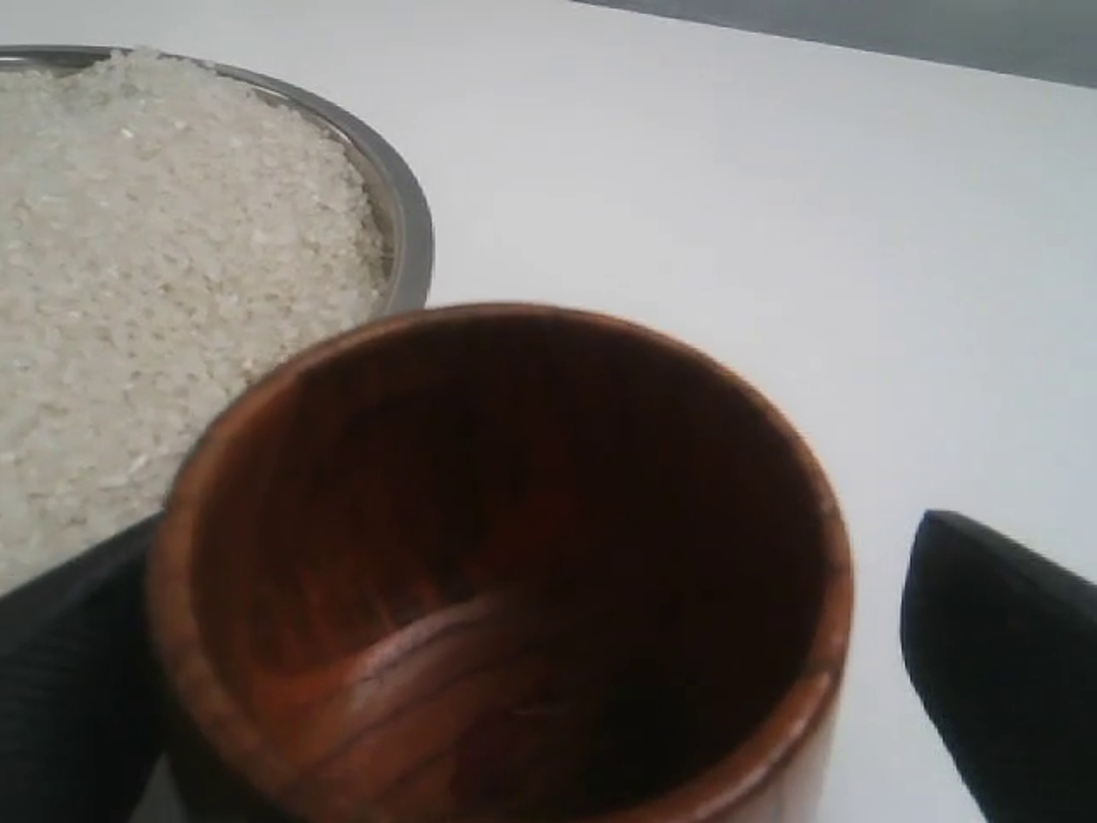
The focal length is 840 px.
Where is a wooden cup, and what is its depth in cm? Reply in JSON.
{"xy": [501, 561], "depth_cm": 12.8}
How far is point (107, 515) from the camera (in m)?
0.14
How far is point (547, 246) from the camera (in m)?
0.26
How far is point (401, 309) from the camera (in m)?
0.18
